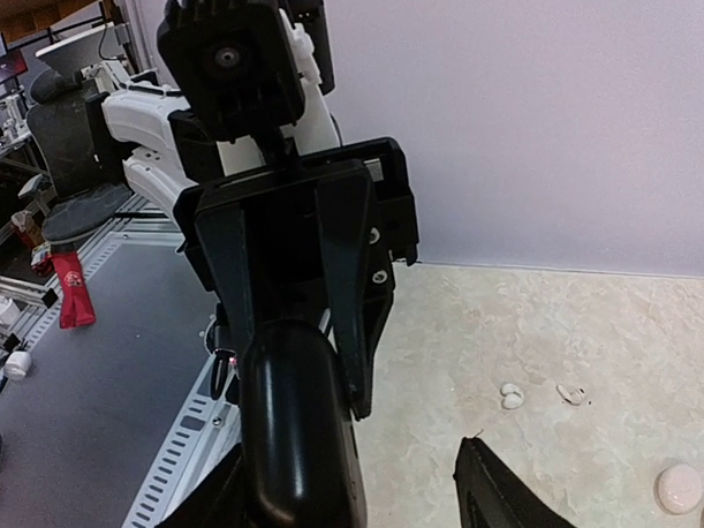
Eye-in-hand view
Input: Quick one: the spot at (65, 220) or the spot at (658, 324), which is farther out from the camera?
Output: spot at (65, 220)
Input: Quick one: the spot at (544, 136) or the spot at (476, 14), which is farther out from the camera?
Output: spot at (544, 136)
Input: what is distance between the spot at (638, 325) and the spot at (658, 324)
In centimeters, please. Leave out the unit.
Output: 3.2
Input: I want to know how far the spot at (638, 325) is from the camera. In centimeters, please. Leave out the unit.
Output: 39.5
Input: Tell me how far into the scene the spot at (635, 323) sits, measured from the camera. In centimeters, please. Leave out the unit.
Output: 39.9
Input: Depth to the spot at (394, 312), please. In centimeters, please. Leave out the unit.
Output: 47.2
